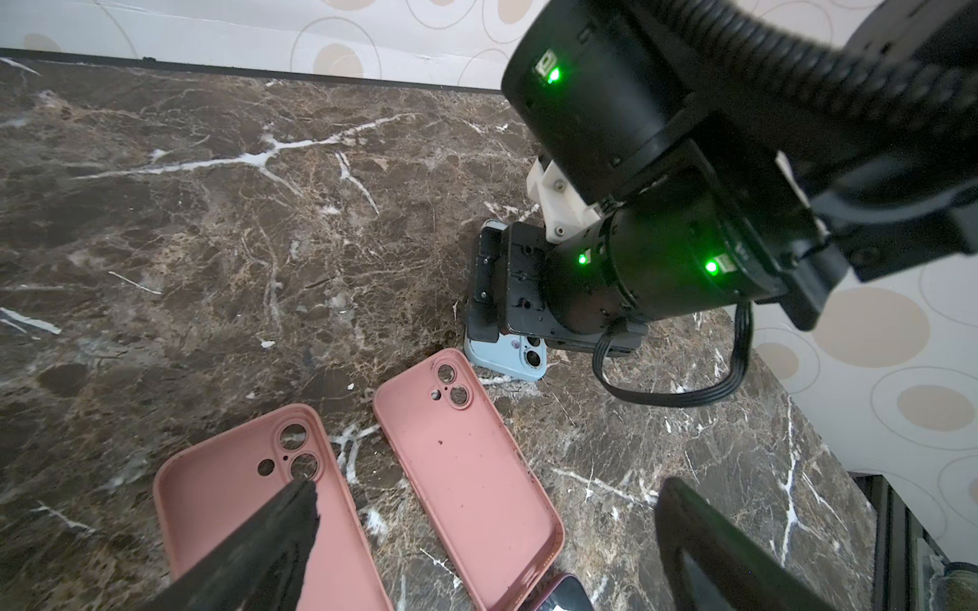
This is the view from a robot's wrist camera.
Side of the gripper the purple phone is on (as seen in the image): right
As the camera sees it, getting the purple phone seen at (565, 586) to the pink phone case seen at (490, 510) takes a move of 47 millimeters left, 40 millimeters up and 10 millimeters forward.
